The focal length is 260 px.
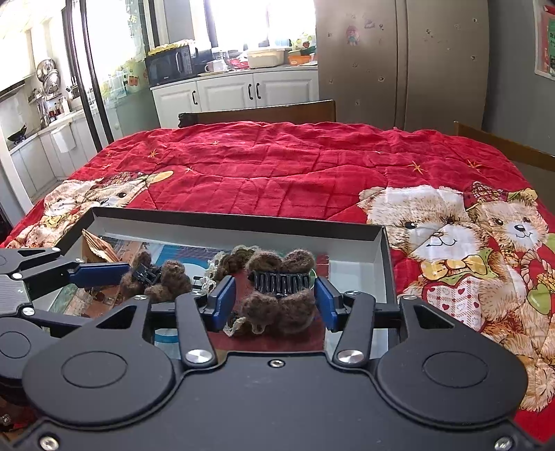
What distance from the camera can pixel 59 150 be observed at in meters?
2.181

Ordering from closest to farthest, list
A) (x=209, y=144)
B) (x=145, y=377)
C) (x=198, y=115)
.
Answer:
(x=145, y=377)
(x=209, y=144)
(x=198, y=115)

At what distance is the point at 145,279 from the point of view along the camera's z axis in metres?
0.174

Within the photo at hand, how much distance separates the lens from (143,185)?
37.5 cm

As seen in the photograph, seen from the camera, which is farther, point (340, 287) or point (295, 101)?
point (295, 101)

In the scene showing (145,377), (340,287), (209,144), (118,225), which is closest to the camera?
(145,377)

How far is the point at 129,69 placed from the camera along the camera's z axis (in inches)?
63.81

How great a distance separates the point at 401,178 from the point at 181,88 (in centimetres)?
188.3

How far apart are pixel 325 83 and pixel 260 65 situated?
689 millimetres

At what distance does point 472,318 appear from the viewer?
142 mm

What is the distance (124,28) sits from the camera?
1.404 meters

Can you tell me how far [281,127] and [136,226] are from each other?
33.9 cm

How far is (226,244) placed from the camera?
0.747 ft

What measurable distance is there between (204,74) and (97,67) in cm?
84.1

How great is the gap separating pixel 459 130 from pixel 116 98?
2.162m

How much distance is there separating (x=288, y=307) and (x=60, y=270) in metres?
0.161

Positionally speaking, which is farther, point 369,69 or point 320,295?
point 369,69

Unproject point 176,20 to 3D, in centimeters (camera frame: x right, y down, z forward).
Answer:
(-87.9, -175.3, 165.8)

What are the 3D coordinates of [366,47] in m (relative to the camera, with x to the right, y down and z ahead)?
(0.426, -0.804, 0.969)

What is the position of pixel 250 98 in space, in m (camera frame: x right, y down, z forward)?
(-0.174, -0.822, 1.627)

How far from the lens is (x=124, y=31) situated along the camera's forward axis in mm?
1421

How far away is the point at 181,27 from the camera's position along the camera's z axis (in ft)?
5.568
